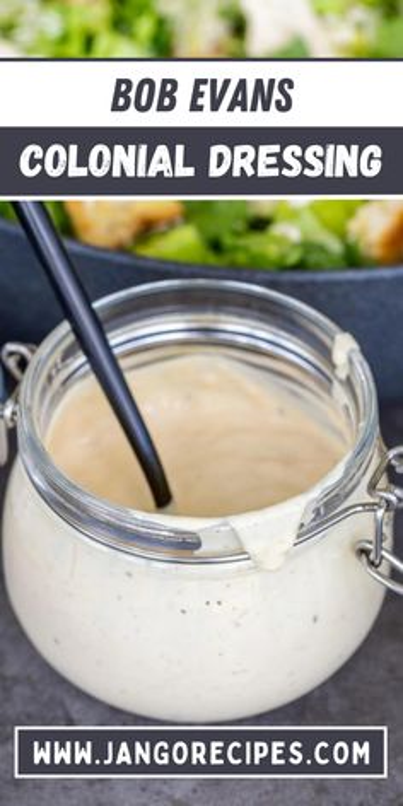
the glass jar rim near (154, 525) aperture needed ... 8.9 centimeters
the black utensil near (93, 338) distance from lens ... 53.9 centimeters
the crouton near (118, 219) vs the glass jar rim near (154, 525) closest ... The glass jar rim
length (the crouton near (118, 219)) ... 3.5 centimeters
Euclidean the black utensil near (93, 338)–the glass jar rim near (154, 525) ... 5.3 centimeters
